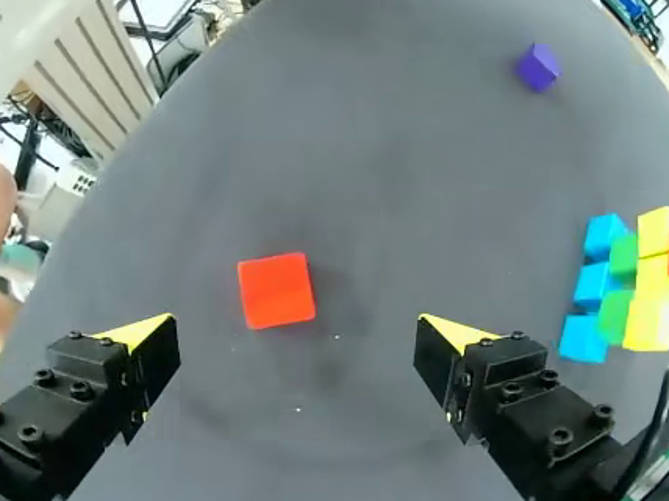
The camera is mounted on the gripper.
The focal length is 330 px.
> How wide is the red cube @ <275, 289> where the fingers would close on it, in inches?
1.2 inches
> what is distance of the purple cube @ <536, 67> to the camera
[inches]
8.5 inches
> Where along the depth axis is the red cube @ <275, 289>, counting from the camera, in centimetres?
13.5 centimetres
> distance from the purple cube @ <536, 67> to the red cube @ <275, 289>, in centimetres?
27.0 centimetres
